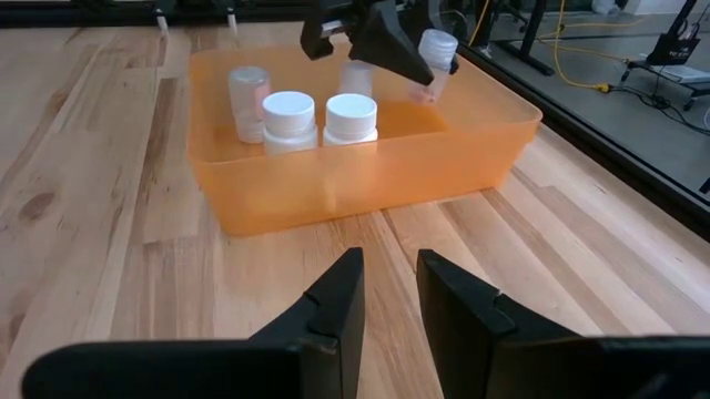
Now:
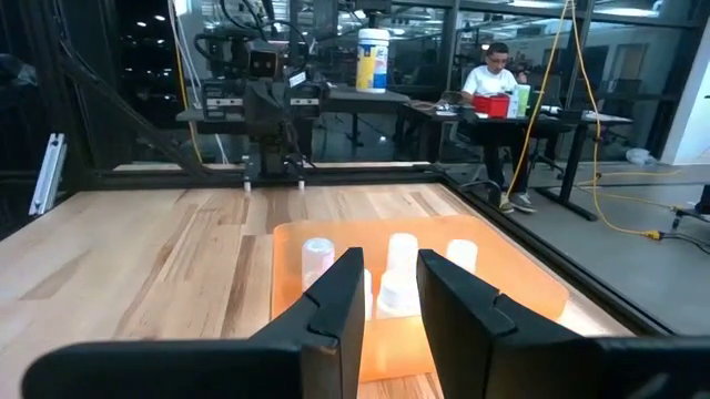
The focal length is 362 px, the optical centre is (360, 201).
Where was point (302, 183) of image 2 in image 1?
[232, 18]
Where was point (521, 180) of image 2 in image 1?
[484, 31]
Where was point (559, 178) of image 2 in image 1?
[522, 31]
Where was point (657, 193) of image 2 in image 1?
[614, 45]
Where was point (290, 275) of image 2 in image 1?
[221, 118]
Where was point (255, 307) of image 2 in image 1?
[180, 154]
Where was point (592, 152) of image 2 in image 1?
[560, 1]
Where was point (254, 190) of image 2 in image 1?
[173, 28]
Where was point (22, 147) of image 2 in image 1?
out of view
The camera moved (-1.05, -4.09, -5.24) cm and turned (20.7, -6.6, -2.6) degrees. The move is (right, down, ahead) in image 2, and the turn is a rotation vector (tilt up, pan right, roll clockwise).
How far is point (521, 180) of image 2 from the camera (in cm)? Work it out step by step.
Same point in image 1: (484, 31)
Lens distortion: small
Without the rotation = (484, 31) rotated by (-20.7, 6.6, 2.6) degrees = (523, 175)
Shift in y = 175 − 180 = -5 px, too small to triangulate
Depth ≈ 313.2 cm
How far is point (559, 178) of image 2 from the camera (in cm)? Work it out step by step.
Same point in image 1: (522, 31)
Lens distortion: small
Without the rotation = (522, 31) rotated by (-20.7, 6.6, 2.6) degrees = (562, 176)
Shift in x = 562 − 559 = 3 px, too small to triangulate
Depth ≈ 358.0 cm
